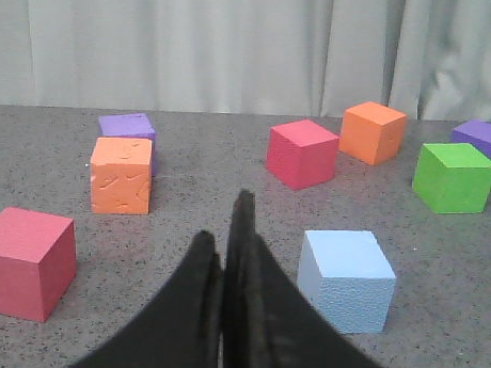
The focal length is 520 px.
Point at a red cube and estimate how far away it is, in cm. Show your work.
Location: (22, 257)
Edges: (10, 315), (30, 212)
Size in the image = sqrt((30 - 10)**2 + (315 - 212)**2) = 105 px
Real size ~ 8.4 cm
Depth = focal length * real size / size in the image = 520 * 8.4 / 105 = 41.6 cm
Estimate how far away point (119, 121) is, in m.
0.632
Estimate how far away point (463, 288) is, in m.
0.492
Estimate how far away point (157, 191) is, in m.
0.609
